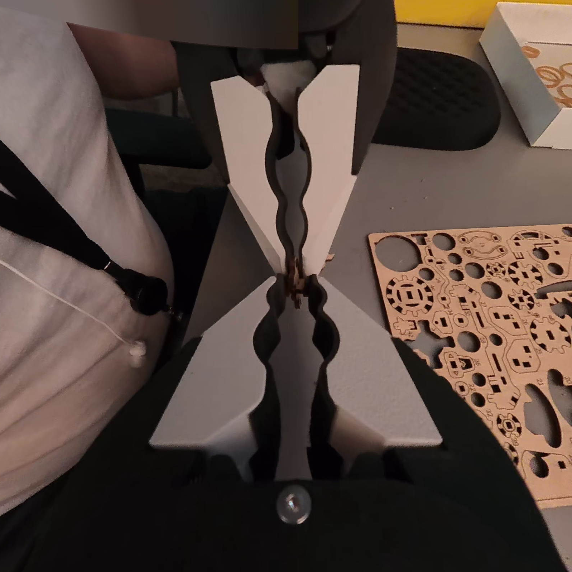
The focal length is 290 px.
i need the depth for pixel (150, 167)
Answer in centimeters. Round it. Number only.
129
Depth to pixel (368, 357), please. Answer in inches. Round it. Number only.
3
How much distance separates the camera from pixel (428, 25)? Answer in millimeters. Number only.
364
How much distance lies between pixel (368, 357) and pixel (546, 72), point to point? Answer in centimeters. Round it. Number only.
42
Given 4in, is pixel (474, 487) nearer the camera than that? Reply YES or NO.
YES.
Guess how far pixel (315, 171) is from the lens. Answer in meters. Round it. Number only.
0.13
